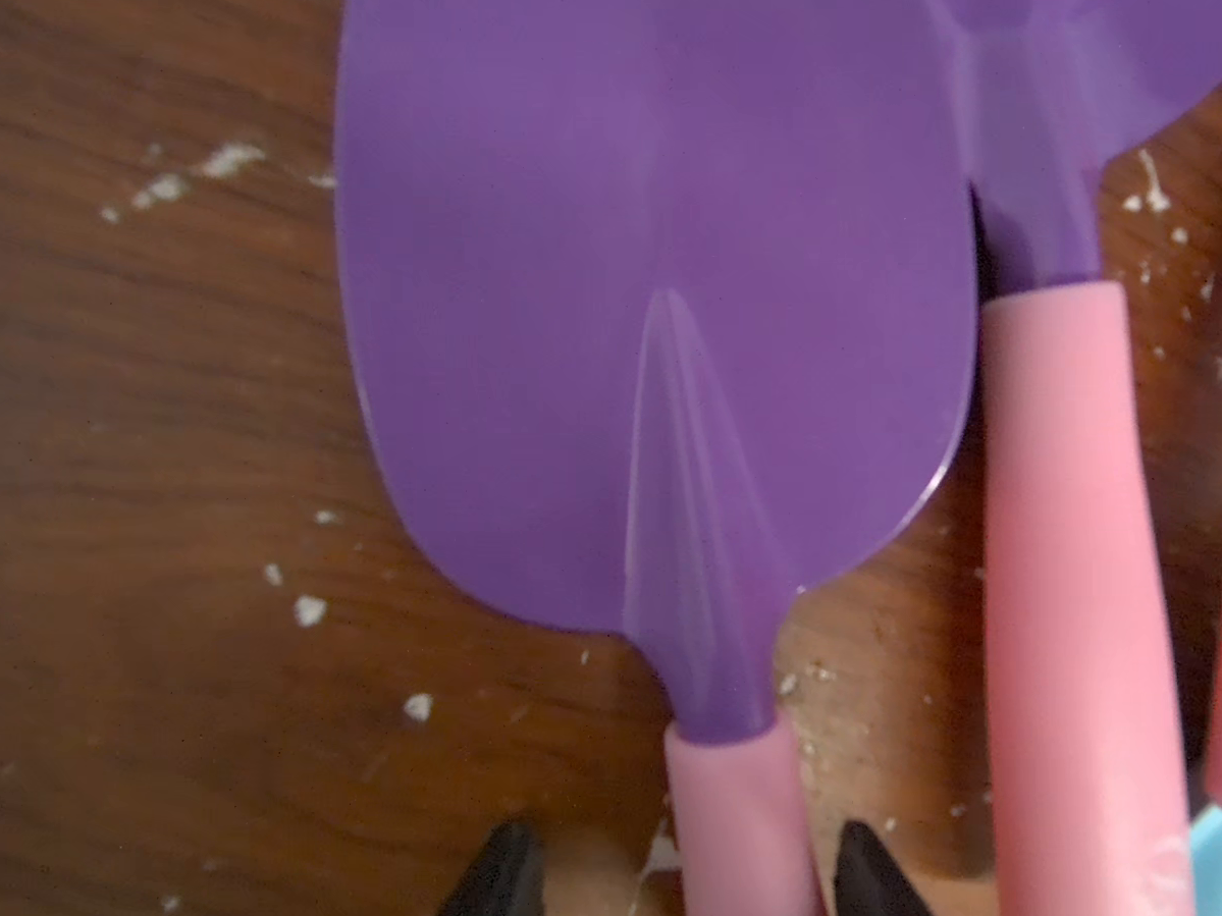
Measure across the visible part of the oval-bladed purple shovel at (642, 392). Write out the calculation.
True size ≈ 7.8 cm
Endpoints: (362, 392), (968, 392)
Size in pixels = 968 - 362 = 606 px
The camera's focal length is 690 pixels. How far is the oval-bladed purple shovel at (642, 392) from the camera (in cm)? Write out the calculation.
Distance = focal length × true size / size in pixels = 690 × 7.8 / 606 = 8.9 cm
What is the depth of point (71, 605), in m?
0.078
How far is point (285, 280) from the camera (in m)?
0.077
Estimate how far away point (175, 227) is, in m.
0.074
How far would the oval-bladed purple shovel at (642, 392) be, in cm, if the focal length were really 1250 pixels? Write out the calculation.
Distance = focal length × true size / size in pixels = 1250 × 7.8 / 606 = 16.1 cm
